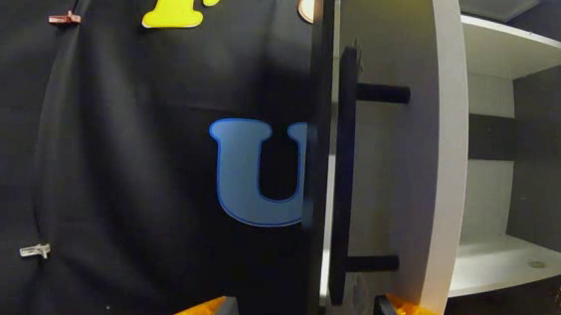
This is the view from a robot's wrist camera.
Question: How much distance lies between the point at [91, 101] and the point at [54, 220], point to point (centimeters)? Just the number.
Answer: 37.7

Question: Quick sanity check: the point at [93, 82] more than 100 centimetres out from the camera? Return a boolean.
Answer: False

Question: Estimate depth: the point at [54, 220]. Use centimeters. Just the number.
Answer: 69.0

